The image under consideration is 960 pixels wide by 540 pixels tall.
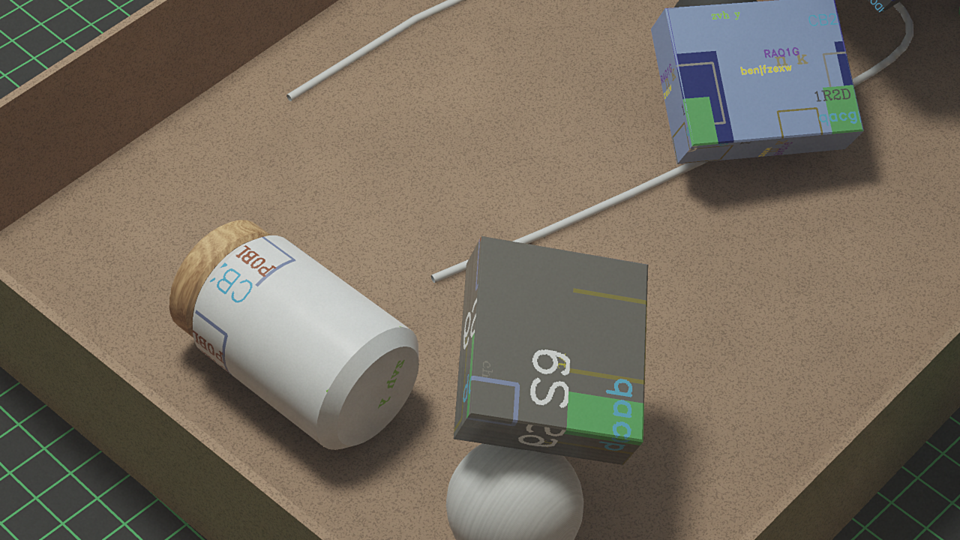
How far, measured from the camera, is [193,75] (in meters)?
1.036

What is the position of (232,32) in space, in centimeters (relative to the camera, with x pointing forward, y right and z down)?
(104.1, -12.5, -12.0)

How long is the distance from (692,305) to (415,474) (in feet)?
0.527

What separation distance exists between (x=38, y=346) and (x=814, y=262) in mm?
363

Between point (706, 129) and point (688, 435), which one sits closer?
point (688, 435)

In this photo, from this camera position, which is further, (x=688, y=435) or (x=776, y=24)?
(x=776, y=24)

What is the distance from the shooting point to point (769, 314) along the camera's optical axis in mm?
956

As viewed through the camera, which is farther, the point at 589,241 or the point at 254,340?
the point at 589,241

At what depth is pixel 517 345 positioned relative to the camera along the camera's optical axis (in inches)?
32.44

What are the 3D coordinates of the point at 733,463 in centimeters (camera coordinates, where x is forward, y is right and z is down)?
(90.0, 11.1, 8.5)

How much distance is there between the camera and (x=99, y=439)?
89.6 centimetres

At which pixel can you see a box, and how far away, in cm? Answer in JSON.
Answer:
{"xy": [755, 79], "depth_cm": 98.3}

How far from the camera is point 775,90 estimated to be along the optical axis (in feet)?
3.228

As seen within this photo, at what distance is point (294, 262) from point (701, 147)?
20.8 cm

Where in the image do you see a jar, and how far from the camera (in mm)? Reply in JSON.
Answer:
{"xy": [295, 334], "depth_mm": 869}

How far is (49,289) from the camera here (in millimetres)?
960

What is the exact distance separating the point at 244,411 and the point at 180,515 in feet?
0.196

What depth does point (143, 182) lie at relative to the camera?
3.303 feet

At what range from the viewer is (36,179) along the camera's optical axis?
0.984m
